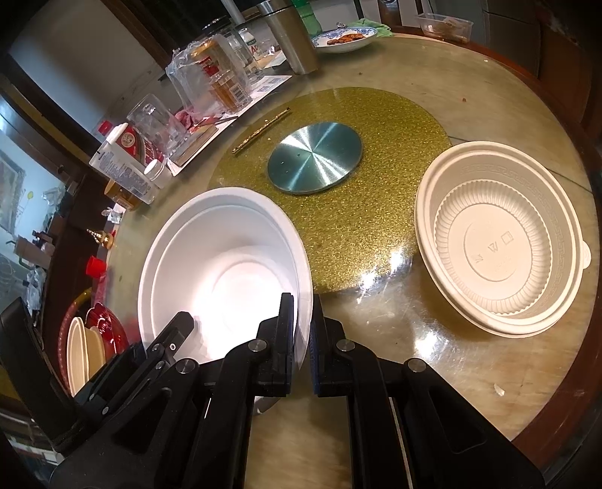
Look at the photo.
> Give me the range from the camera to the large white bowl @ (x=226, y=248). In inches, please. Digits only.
7.0
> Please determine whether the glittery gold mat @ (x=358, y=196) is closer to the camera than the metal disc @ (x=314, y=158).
Yes.
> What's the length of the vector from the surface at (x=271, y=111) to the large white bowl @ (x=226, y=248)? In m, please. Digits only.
0.284
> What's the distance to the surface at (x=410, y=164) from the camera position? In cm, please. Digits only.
20.7
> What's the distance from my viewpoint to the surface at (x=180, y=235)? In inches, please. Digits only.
6.6
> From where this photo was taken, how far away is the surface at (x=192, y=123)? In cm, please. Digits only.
46.2
